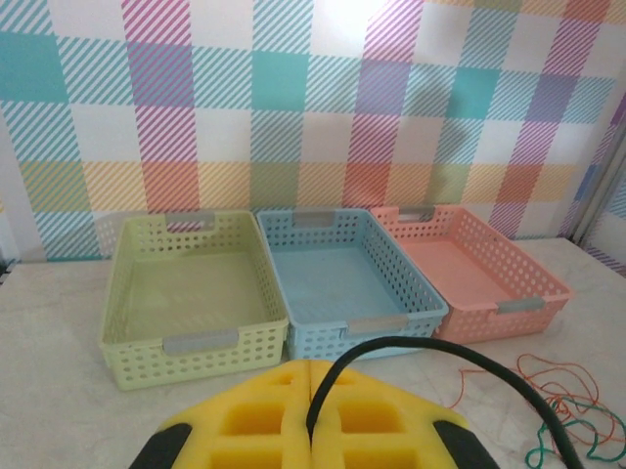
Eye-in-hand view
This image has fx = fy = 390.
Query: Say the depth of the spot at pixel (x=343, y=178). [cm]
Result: Its depth is about 71.5 centimeters.
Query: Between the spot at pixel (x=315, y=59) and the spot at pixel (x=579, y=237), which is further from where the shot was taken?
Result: The spot at pixel (x=579, y=237) lies farther out.
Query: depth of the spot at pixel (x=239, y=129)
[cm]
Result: I'd say 62.7 centimeters.
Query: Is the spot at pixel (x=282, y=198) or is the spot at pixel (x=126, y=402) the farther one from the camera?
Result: The spot at pixel (x=282, y=198) is further.
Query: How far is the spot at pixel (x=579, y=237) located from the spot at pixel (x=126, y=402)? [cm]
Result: Roughly 99.4 centimeters.
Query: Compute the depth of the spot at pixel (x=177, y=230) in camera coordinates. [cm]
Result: Roughly 65.3 centimeters.
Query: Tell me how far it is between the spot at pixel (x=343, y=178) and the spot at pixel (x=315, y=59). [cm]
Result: Best guess: 21.3 centimeters.
